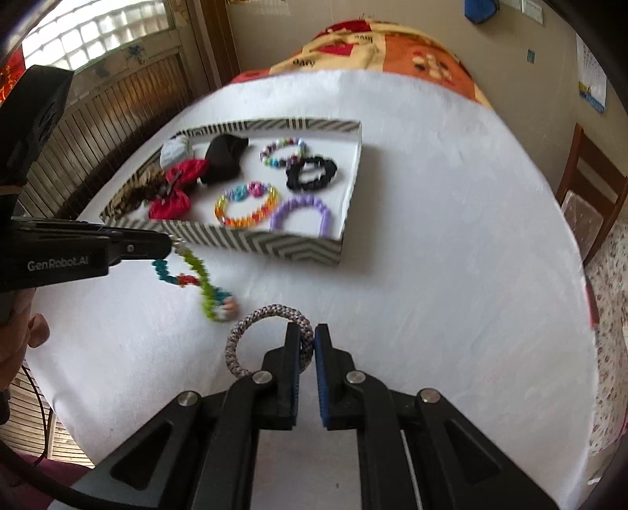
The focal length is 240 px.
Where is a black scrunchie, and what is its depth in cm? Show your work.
Location: (319, 162)
Endpoints: (286, 175), (336, 172)
Size in the image = sqrt((336 - 286)**2 + (175 - 172)**2) = 50 px
True size ~ 5.8 cm
Depth = focal length * true size / size in the image = 240 * 5.8 / 50 = 27.8 cm
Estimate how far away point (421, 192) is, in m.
0.253
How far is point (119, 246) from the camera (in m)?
0.110
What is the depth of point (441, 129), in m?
0.321
